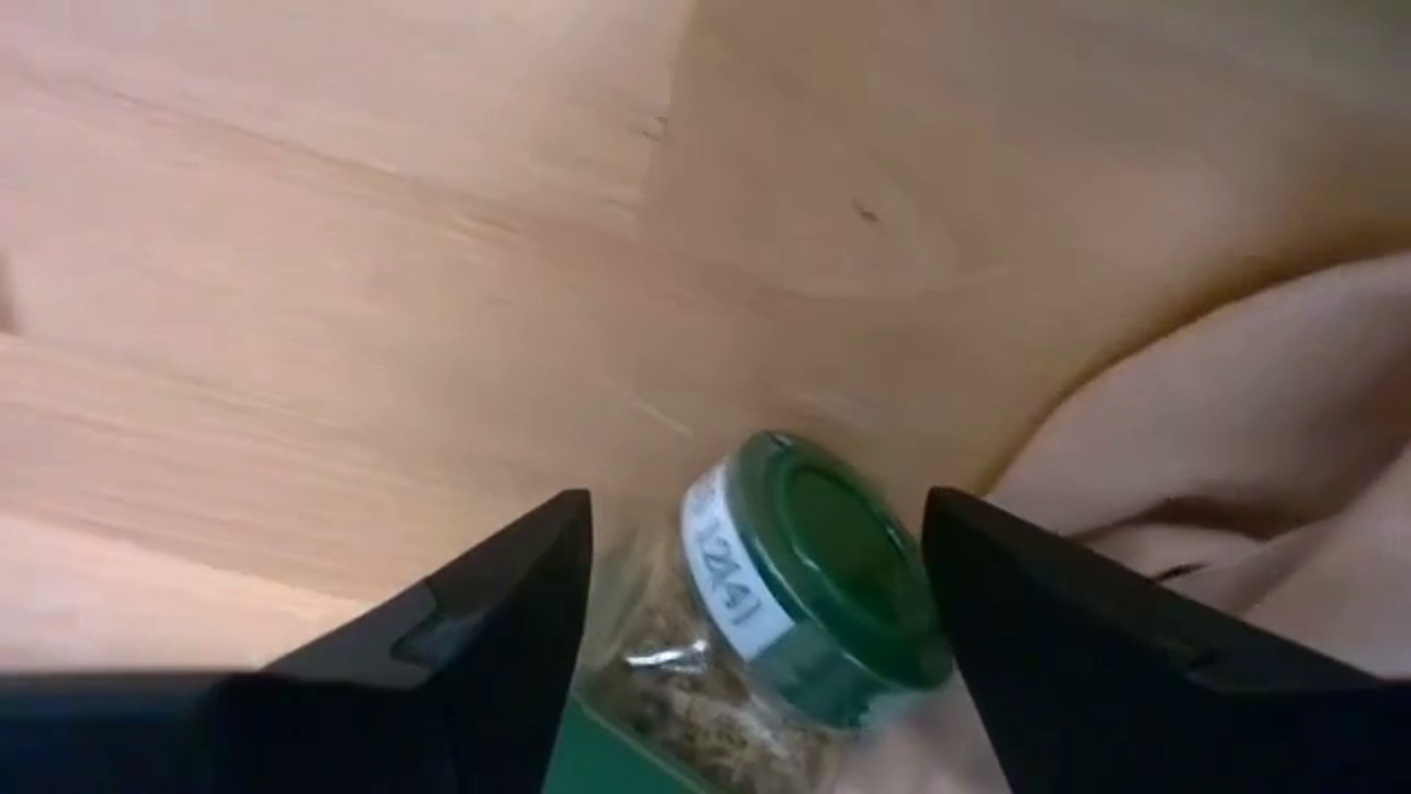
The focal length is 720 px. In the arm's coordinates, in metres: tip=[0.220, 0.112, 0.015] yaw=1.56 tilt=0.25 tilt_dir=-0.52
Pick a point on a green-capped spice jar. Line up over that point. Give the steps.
Green-capped spice jar: pixel (785, 607)
Where the gripper would land: (770, 517)
Offset right in the image ≈ 0.003 m
Offset up in the image ≈ 0.000 m
Image right, in the arm's axes = (cos(yaw), sin(yaw)) = (cos(1.56), sin(1.56)) = (0.011, 1.000)
Image up, in the arm's axes = (-sin(yaw), cos(yaw)) = (-1.000, 0.011)
Move = offset right × image right + offset up × image up = 0.003 × (0.011, 1.000) + 0.000 × (-1.000, 0.011) = (0.000, 0.003) m
New position = tip + move = (0.220, 0.112) + (0.000, 0.003) = (0.220, 0.115) m
Length of the move = √(0.000² + 0.003²) = 0.003 m
Already lined up (within 0.02 m)? 0.003 < 0.02, so yes
